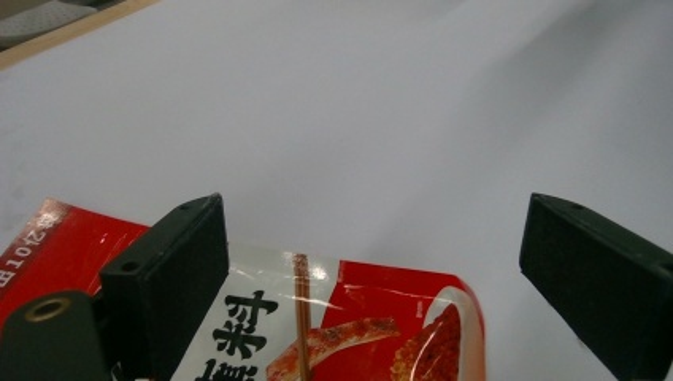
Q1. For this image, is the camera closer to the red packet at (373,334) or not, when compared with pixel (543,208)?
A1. No

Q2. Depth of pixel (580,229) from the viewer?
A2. 7.6 centimeters

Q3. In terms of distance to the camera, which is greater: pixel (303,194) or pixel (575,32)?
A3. Pixel (575,32)

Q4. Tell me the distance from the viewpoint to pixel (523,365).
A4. 13.5 centimeters

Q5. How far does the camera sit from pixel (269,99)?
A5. 24.4 centimeters

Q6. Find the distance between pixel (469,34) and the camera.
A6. 27.4 centimeters

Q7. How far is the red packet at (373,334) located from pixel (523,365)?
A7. 6.1 centimeters

